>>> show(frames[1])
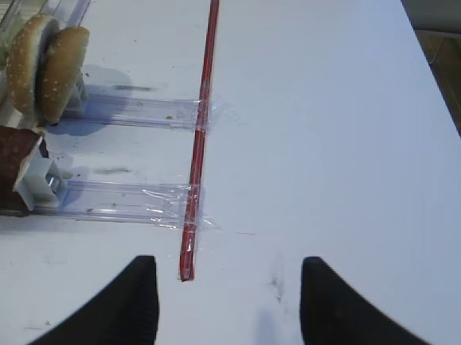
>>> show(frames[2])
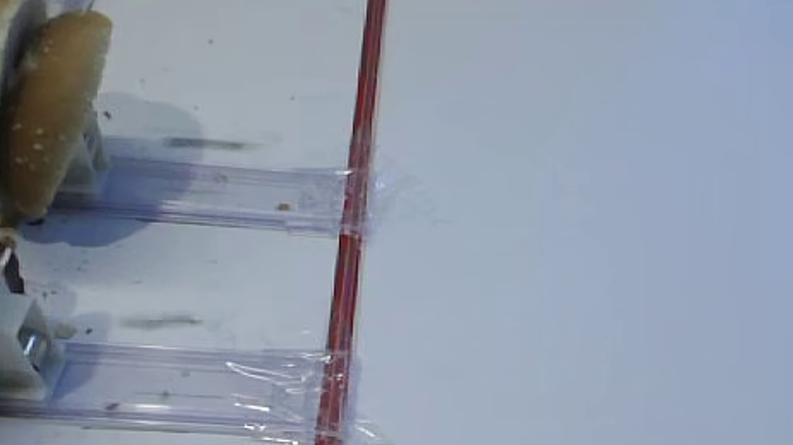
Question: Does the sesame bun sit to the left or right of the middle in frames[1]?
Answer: Left

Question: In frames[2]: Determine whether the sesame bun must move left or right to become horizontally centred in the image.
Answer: Right

